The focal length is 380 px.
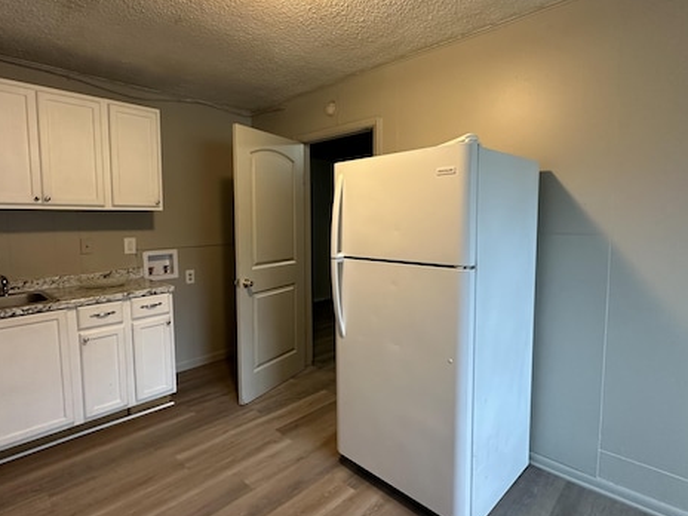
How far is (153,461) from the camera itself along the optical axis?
2106 millimetres

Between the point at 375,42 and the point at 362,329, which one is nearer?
the point at 362,329

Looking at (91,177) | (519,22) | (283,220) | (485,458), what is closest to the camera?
(485,458)

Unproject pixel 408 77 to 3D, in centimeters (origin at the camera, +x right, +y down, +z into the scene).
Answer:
(41, -119, 249)

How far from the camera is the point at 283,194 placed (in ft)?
10.00

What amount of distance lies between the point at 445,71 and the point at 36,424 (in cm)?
318

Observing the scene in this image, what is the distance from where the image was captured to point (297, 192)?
10.4 ft

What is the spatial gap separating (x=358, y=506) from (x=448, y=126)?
2.13 meters

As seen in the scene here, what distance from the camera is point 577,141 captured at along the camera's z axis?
1.94 meters

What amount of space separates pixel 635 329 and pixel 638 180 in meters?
0.69

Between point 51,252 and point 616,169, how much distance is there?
342 cm

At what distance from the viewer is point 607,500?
1.92 meters

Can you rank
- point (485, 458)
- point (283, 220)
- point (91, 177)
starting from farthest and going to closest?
point (283, 220), point (91, 177), point (485, 458)

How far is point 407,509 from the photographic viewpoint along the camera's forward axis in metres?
1.84

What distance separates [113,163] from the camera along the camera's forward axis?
2.53 metres

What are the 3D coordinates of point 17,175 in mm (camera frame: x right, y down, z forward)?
(-1959, -493, 2136)

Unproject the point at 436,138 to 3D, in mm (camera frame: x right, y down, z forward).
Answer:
(569, -754, 2402)

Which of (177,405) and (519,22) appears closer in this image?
(519,22)

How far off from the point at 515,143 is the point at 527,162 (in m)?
0.33

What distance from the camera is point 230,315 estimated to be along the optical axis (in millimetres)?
3678

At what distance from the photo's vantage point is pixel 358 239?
189 cm

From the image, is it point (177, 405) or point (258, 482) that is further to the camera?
point (177, 405)

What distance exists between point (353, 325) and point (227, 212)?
7.08 feet
